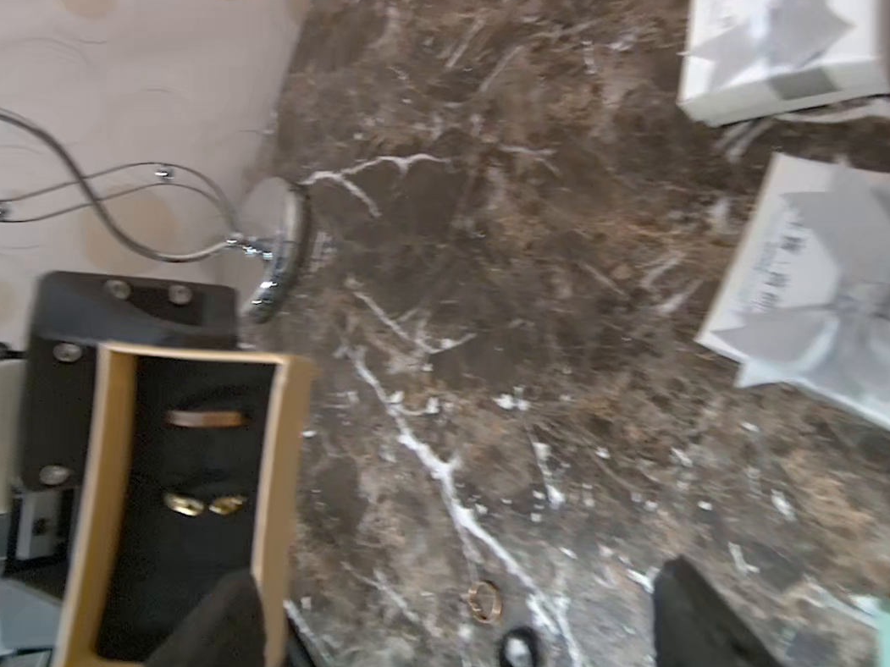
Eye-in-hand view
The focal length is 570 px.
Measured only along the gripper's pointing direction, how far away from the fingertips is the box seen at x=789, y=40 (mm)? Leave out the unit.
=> 172
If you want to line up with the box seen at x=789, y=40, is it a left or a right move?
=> right
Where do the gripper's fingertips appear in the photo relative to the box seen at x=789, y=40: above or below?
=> below
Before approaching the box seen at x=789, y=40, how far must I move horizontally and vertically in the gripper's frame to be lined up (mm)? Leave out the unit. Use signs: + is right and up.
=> (126, 65)
